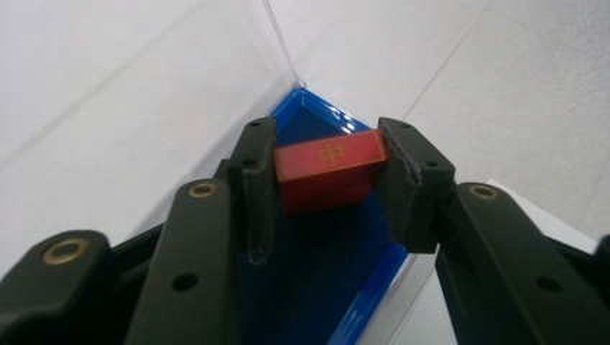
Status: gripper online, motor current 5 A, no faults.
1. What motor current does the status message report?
The status message reports a motor current of 5 A.
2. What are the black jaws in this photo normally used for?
They are normally used for gripping and holding objects.
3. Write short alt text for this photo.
A black gripper holds a red block with a gold character on it above a blue tray.
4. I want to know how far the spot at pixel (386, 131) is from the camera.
I'd say 0.102 m.
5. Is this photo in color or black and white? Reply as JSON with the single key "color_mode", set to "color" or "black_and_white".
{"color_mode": "color"}
